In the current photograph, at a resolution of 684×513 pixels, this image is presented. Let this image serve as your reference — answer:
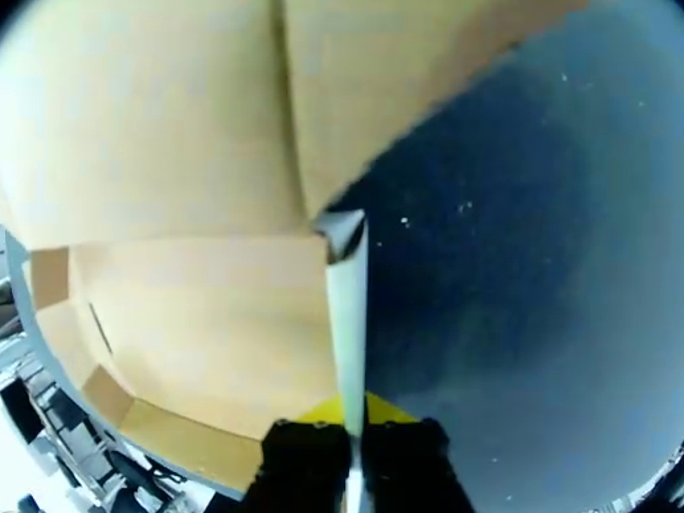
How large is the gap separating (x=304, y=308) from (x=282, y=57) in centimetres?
10.5

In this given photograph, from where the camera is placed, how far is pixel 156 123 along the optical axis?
10.8 cm

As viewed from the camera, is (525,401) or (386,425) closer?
(386,425)

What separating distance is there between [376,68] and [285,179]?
0.056 meters

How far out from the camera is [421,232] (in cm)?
10.1

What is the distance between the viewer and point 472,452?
0.114 m

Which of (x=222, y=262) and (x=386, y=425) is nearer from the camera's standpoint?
(x=386, y=425)

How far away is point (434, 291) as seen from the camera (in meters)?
0.104

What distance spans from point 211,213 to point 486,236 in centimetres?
11.3

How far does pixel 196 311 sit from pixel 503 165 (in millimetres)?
147

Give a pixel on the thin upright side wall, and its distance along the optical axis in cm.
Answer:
[347, 320], 6.5 cm

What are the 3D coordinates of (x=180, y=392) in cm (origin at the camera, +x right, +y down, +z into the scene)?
(-10.5, 8.3, 14.0)

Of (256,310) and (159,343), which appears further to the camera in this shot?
(159,343)

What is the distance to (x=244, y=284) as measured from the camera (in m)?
0.108

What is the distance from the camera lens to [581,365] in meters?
0.094

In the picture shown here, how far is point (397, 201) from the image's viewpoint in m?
0.101

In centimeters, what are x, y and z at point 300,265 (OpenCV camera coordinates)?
(-1.5, 0.3, 10.3)

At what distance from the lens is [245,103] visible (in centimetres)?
9.9
